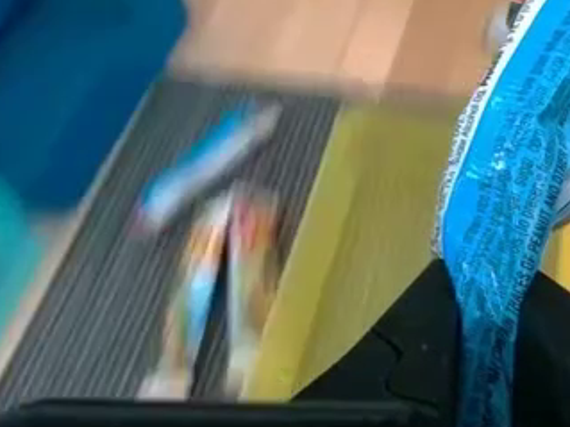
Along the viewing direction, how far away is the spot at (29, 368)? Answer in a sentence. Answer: In this image, the depth of the spot at (29, 368) is roughly 43.2 centimetres.
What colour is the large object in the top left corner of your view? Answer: It is dark blue.
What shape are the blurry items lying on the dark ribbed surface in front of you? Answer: They are long, narrow and bar-shaped.
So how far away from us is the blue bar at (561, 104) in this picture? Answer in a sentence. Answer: The z-distance from the camera to the blue bar at (561, 104) is 7.8 centimetres.
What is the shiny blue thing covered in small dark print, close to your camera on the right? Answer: It looks like a plastic food wrapper or packaged snack.
